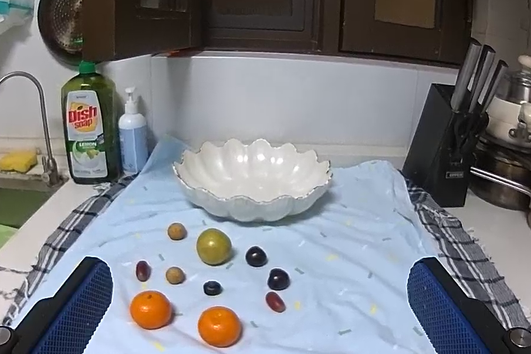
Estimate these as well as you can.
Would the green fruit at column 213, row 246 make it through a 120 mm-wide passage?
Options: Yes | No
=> Yes
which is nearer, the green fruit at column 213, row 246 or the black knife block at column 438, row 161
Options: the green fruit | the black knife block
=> the green fruit
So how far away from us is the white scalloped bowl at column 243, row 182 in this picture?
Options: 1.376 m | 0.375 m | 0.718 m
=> 0.718 m
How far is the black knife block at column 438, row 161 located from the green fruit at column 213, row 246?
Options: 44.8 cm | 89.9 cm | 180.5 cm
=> 44.8 cm
